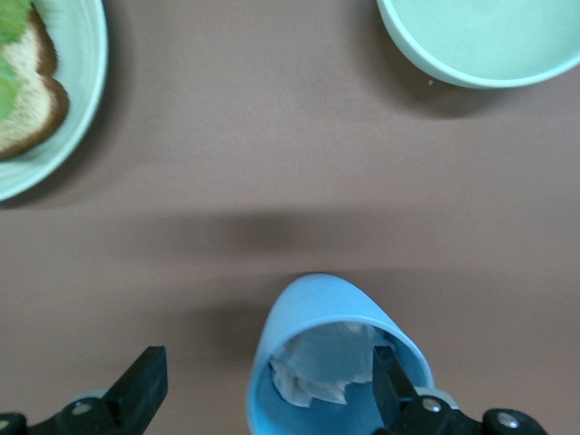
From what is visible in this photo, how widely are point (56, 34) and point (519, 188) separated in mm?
314

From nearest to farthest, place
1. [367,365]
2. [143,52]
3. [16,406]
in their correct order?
[367,365] < [143,52] < [16,406]

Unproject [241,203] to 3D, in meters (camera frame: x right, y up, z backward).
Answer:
(-0.034, 0.012, -0.235)

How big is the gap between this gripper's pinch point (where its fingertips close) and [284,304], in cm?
3.6

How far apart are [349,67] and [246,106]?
0.070m

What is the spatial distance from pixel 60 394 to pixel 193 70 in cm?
24.5

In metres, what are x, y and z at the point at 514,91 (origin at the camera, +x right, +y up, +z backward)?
(0.147, 0.086, -0.230)

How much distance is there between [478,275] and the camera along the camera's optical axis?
0.247m

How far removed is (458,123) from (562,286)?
0.464ft

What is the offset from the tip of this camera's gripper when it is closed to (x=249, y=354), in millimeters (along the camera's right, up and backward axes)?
(-21, -33, -86)

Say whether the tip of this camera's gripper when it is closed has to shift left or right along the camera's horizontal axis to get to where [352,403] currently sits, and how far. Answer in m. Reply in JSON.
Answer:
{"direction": "right", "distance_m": 0.044}

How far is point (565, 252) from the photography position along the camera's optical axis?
0.247 meters

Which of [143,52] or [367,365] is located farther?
[143,52]

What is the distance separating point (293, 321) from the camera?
0.159 meters

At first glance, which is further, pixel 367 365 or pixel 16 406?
pixel 16 406

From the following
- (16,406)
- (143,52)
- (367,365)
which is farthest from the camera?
(16,406)

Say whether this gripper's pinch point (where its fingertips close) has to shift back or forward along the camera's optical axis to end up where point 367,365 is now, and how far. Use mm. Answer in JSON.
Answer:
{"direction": "forward", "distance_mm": 29}

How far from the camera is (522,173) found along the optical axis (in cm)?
23.8

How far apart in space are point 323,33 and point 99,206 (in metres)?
0.184

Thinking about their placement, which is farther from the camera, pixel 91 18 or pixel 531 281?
pixel 531 281

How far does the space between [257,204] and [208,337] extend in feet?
0.330

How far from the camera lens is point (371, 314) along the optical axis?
0.156 meters

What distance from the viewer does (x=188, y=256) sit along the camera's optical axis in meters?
0.238

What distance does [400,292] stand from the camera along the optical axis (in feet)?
0.810

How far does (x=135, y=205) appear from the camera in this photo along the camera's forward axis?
0.763ft

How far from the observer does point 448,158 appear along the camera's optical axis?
235 mm

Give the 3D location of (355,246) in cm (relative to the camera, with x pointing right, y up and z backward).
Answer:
(4.3, -1.8, -24.1)
